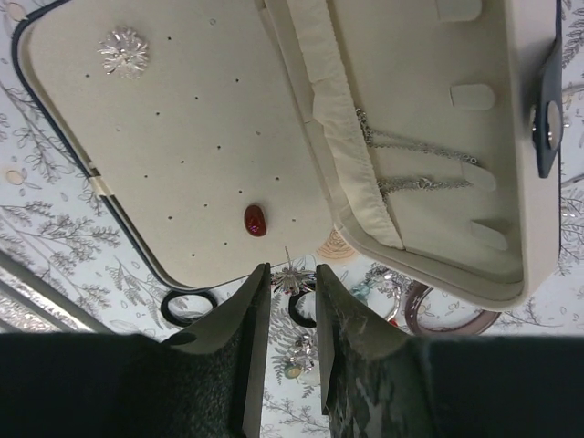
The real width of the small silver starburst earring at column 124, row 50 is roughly 1.9 cm.
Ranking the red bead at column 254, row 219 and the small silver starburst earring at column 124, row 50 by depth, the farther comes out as the red bead.
